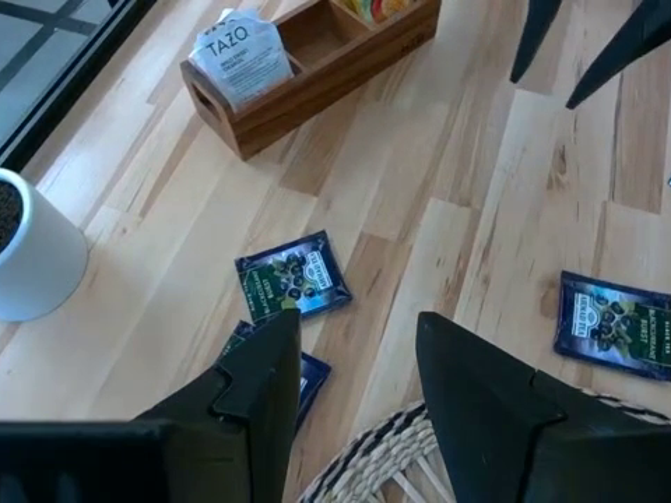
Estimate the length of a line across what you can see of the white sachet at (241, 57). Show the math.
True size: about 6.9 cm
Opposite edges: (214, 83), (275, 27)
Apparent size = sqrt((275 - 214)^2 + (83 - 27)^2) = 83 px
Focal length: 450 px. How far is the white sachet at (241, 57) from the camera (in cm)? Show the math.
Distance from the camera = focal length * true size / apparent size = 450 * 6.9 / 83 = 37.4 cm
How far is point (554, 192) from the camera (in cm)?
37.4
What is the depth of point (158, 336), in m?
0.341
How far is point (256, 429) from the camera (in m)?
0.061
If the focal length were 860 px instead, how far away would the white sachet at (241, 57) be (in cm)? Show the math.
Distance from the camera = focal length * true size / apparent size = 860 * 6.9 / 83 = 71.5 cm
